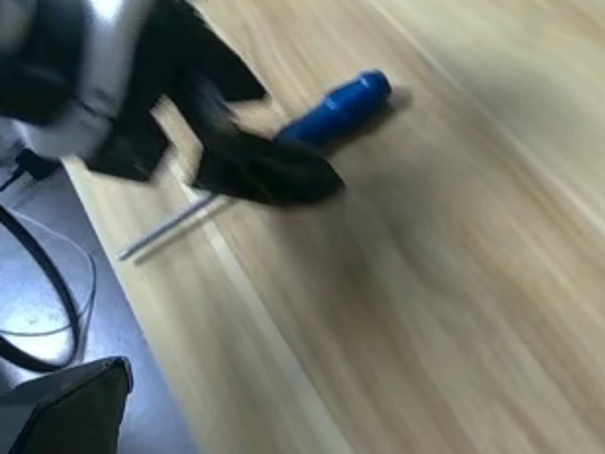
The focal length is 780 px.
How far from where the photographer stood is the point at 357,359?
1.045 ft

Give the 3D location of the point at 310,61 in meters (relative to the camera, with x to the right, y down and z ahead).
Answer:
(0.005, -0.090, 0.438)

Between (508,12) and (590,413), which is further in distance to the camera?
(508,12)

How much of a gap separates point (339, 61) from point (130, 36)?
18.9 centimetres

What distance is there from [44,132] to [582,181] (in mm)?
223

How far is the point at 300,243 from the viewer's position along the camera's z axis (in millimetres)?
363

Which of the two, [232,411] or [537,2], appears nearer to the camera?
[232,411]

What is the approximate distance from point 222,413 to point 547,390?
0.133 metres

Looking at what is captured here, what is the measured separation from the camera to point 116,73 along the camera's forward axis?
0.263m

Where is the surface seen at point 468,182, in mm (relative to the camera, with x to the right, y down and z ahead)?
(76, -20, 357)

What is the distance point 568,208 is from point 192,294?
0.174 meters

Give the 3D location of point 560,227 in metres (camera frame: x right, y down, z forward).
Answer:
(0.111, 0.001, 0.329)

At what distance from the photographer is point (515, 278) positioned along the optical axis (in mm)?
320

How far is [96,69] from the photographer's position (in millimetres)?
260

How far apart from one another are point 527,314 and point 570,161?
8.2cm

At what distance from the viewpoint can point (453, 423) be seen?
0.291m

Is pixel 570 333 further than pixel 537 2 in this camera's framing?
No

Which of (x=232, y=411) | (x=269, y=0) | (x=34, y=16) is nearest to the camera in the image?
(x=34, y=16)

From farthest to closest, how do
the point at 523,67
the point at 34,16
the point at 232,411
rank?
1. the point at 523,67
2. the point at 232,411
3. the point at 34,16

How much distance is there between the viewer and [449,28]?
0.423 m

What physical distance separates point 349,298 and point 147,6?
0.145m

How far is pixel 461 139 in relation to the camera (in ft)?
1.226

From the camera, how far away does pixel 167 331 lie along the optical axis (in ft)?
1.164
